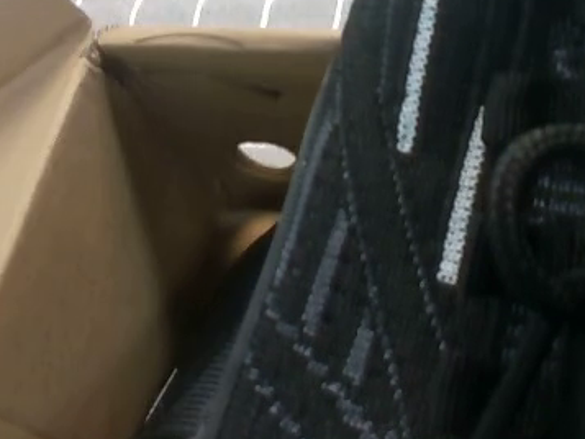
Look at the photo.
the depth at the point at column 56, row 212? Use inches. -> 13.6 in
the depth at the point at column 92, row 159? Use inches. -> 14.2 in
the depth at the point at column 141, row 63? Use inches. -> 14.0 in
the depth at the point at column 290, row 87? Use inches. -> 13.6 in
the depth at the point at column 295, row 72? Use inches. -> 13.3 in
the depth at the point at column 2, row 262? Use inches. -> 12.8 in
